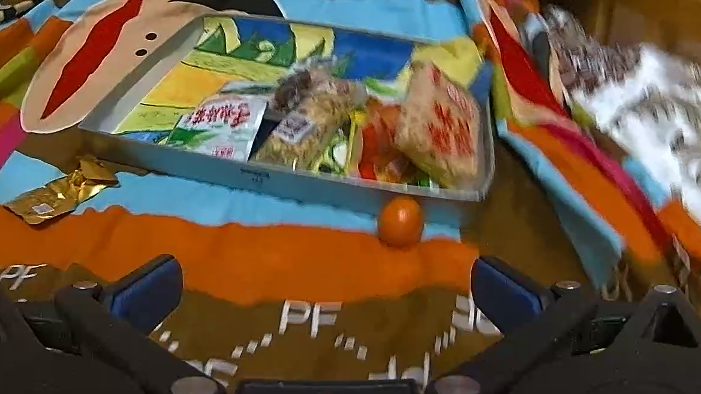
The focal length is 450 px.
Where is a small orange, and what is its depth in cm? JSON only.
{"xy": [399, 220], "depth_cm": 29.2}
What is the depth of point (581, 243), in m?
0.249
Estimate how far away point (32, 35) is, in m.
0.514
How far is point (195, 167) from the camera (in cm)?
35.5
